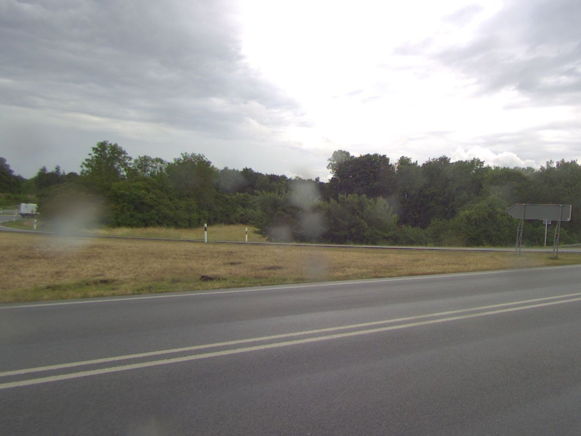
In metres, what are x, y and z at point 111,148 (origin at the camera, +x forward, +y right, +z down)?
(71.41, -29.82, -11.11)

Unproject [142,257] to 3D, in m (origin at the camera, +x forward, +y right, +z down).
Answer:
(14.52, -5.05, 1.31)

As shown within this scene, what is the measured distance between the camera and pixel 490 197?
155ft

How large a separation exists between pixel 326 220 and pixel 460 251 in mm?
26900

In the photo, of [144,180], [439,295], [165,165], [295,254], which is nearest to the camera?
[439,295]

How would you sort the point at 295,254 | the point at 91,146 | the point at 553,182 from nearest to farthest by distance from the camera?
the point at 295,254 → the point at 553,182 → the point at 91,146

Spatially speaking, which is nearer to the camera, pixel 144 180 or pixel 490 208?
pixel 490 208

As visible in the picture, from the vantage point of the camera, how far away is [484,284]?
9688 mm

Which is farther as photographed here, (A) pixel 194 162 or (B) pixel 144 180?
(A) pixel 194 162

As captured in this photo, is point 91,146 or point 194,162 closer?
point 91,146

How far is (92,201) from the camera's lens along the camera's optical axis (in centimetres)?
5777

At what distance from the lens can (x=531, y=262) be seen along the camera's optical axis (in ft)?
49.2

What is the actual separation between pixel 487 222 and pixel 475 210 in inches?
81.8

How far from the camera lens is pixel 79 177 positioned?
58537 mm

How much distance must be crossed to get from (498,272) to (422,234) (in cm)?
3549

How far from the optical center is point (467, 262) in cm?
1524

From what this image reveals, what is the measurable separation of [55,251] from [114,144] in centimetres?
6152

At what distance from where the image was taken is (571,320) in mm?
6039

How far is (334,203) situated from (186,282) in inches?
1486

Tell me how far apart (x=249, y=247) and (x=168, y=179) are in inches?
2125

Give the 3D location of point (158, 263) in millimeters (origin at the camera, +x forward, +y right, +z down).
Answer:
(13214, -4128, 1389)

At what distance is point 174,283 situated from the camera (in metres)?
10.0

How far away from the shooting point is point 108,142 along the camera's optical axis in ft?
241
